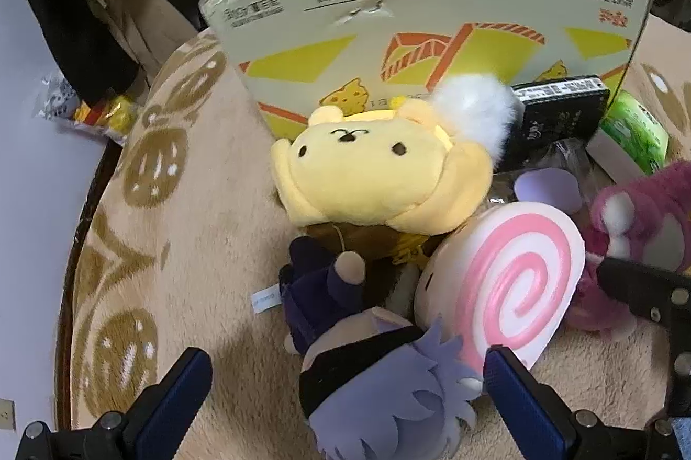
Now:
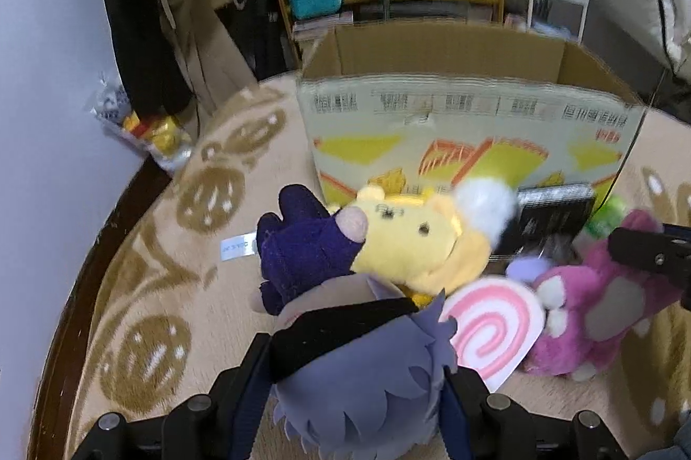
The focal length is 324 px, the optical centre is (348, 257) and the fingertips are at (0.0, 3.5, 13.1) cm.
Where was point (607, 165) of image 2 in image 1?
[616, 53]
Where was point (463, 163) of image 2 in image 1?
[438, 59]
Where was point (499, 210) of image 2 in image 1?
[495, 112]
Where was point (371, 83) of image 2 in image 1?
out of view
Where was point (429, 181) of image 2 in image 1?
[398, 88]
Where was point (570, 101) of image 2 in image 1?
out of view
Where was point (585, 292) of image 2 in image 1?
[640, 222]
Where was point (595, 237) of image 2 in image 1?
[616, 140]
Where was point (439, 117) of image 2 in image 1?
[396, 2]
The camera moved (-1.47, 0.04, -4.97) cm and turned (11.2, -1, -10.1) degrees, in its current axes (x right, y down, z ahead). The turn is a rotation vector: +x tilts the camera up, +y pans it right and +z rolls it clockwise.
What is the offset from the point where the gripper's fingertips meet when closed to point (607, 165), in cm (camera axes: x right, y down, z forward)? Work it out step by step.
In image 1: (616, 53)
Lens distortion: too large to triangulate
Estimated depth ≈ 18.0 cm
Right of the camera ≈ 19.8 cm
Down from the camera ≈ -7.0 cm
From the fingertips = (right, down, depth) - fingertips = (19.8, -7.0, 18.0) - (0.0, 3.5, 13.1) = (19.8, -10.5, 4.9) cm
Between the fingers? no
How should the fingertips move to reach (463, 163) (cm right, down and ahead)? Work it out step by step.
In image 1: (438, 59)
Lens distortion: too large to triangulate
Estimated depth ≈ 20.6 cm
Right of the camera ≈ 7.9 cm
Down from the camera ≈ -6.4 cm
From the fingertips = (right, down, depth) - fingertips = (7.9, -6.4, 20.6) - (0.0, 3.5, 13.1) = (7.9, -9.9, 7.5) cm
Between the fingers? no
